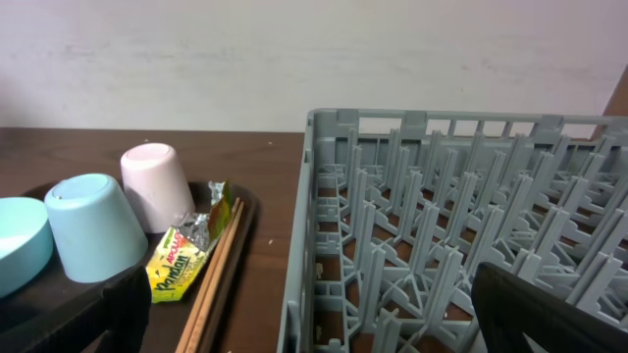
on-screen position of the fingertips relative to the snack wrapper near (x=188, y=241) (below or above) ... Below
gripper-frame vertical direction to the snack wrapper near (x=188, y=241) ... Down
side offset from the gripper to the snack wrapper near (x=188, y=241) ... Left: 12 cm
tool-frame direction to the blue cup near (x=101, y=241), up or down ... Down
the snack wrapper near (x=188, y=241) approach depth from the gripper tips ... 19 cm
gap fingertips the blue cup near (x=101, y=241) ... 27 cm
